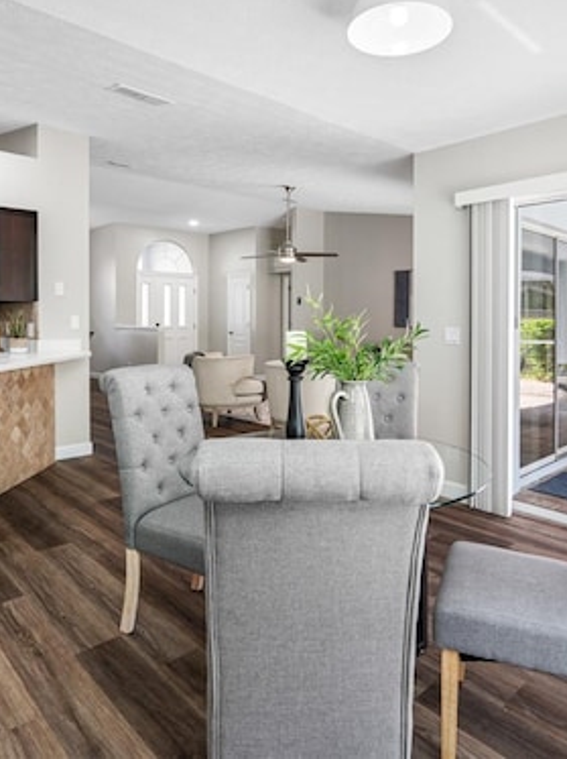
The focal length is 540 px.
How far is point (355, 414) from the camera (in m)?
1.963
